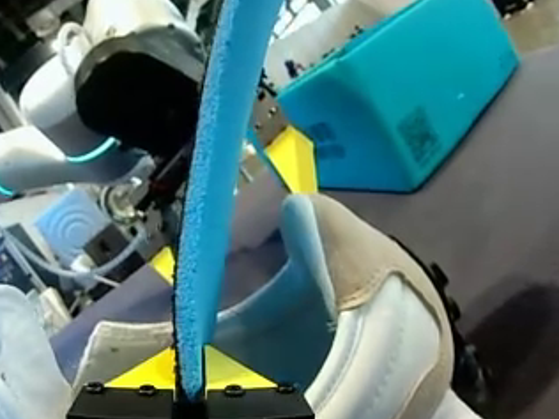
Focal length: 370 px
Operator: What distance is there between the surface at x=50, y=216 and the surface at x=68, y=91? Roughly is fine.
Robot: roughly 308 cm
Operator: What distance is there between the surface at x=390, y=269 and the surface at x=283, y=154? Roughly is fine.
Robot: roughly 10 cm
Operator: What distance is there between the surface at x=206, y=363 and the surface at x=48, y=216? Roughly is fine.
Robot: roughly 337 cm
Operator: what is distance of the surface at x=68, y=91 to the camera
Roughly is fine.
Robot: Looks like 31 cm.
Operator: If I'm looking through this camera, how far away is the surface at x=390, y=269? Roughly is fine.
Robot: It's about 11 cm away.
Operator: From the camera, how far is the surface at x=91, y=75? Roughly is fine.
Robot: About 20 cm from the camera.
